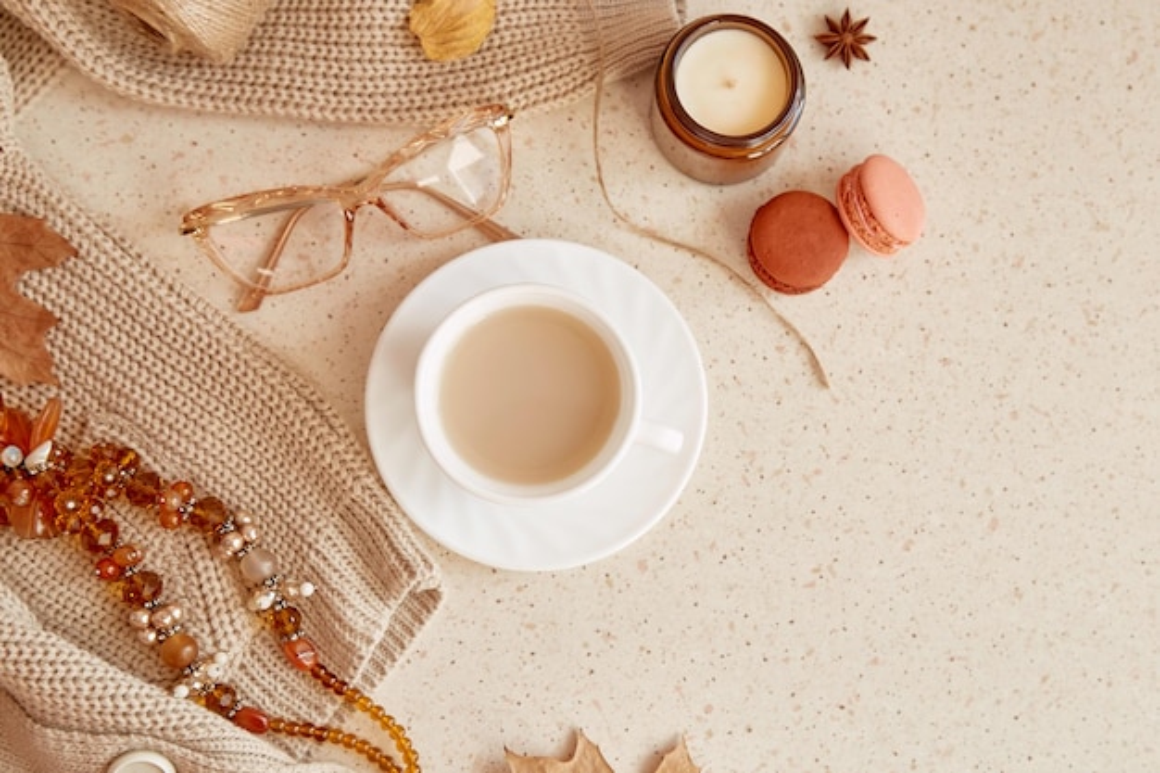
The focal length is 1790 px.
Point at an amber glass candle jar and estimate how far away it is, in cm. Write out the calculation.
Location: (727, 99)
Edges: (701, 180), (751, 19)
Apparent span = sqrt((751 - 701)^2 + (180 - 19)^2) = 169 px
True span: about 7.1 cm
Depth = focal length * true span / apparent span = 1790 * 7.1 / 169 = 75.2 cm
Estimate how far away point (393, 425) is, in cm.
74.4
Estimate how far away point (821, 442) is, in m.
0.78
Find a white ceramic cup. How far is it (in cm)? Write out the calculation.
Location: (527, 393)
Edges: (419, 362), (682, 440)
Apparent span = sqrt((682 - 419)^2 + (440 - 362)^2) = 274 px
True span: about 11.1 cm
Depth = focal length * true span / apparent span = 1790 * 11.1 / 274 = 72.5 cm
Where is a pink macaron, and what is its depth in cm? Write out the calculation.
Location: (881, 204)
Edges: (862, 162), (899, 249)
Apparent span = sqrt((899 - 862)^2 + (249 - 162)^2) = 95 px
True span: about 4.0 cm
Depth = focal length * true span / apparent span = 1790 * 4.0 / 95 = 75.4 cm
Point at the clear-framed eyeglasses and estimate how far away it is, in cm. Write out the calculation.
Location: (327, 215)
Edges: (212, 256), (508, 156)
Apparent span = sqrt((508 - 212)^2 + (256 - 156)^2) = 312 px
True span: about 13.5 cm
Depth = focal length * true span / apparent span = 1790 * 13.5 / 312 = 77.5 cm
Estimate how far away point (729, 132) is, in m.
0.75
